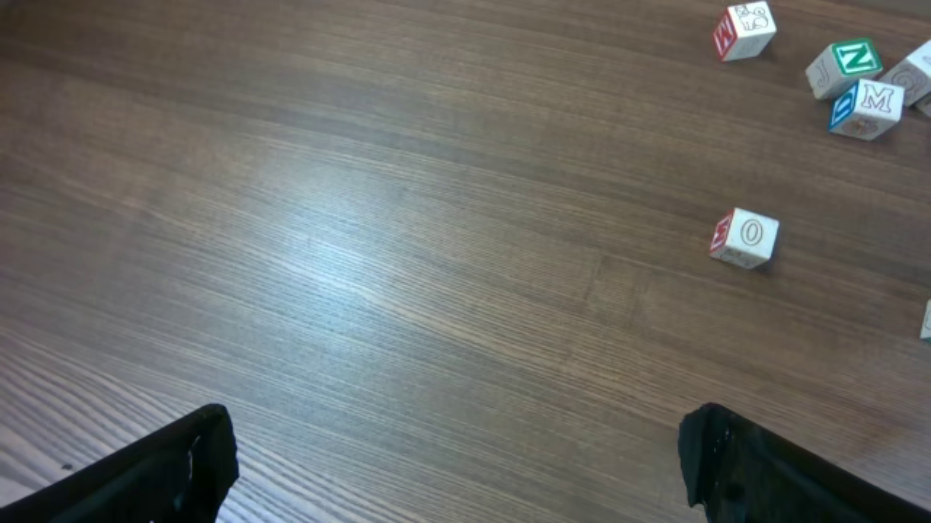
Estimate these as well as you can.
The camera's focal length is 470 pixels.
### What's the horizontal offset of the pale numbered cube at (867, 106) from the tool tip in this view? Round it. Reply in plain English.
To be in line with the pale numbered cube at (867, 106), the fingertips should slide 30 cm to the right.

### wrist view, how much up or down to line the jaws with the pale numbered cube at (867, 106)? Round it. Reply in plain English.
In the tool frame, the up-or-down offset from the tool line to the pale numbered cube at (867, 106) is 2 cm up.

### How far away along the pointing direction is the pale numbered cube at (867, 106) from the gripper fingertips? Round it. Reply in plain English.
Depth-wise, along the approach, the pale numbered cube at (867, 106) lies in front of the fingers by 30 cm.

